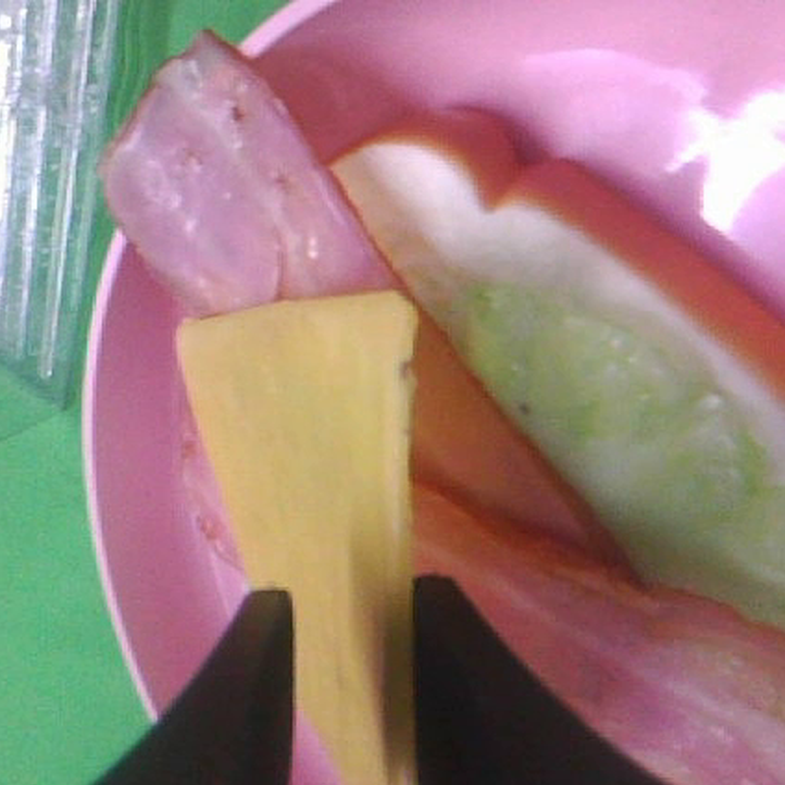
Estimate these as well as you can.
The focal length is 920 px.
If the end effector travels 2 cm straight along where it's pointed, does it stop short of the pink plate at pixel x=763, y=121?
yes
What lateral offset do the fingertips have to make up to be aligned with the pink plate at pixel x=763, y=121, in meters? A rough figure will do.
0.06 m to the right, roughly.
